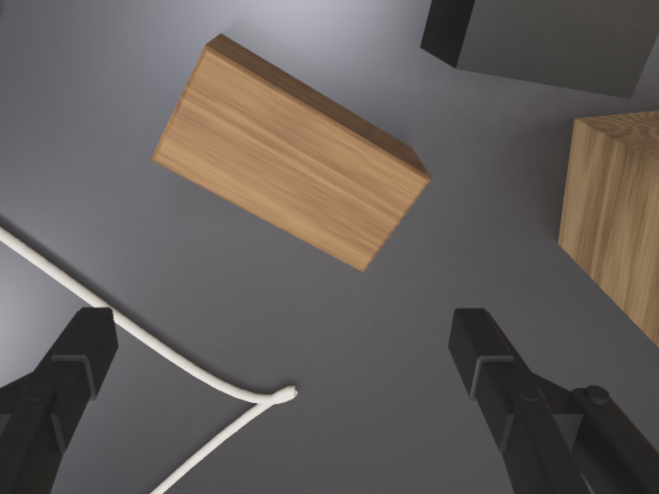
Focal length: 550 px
Distance of the surface at (209, 203) from the gripper fingertips in centimetres? Reply in plain English.
The separation between the fingertips and the surface at (209, 203) measures 9.3 cm.

Where's the block @ (289, 154) relative to you, gripper frame, all three ways in centimetres? Reply in plain English.
To land the fingertips on the block @ (289, 154), translate the gripper 0.2 cm to the right, 3.5 cm up and 4.8 cm forward.

How far left or right should I steer the arm to line up with the surface at (255, 490) in centimetres? Reply in plain English.
Relative to the jaws, the side-to-side position of the surface at (255, 490) is 1.7 cm to the left.

Left or right: which way must the jaws travel to line up with the surface at (25, 260)? Reply in plain English.
Relative to the gripper, the surface at (25, 260) is on the left.

Along the line the hand is pointing, how far ahead of the fingertips does the surface at (255, 490) lie in centimetres? Reply in plain English.
The remaining forward travel before the fingers are even with the surface at (255, 490) is 8.4 cm.

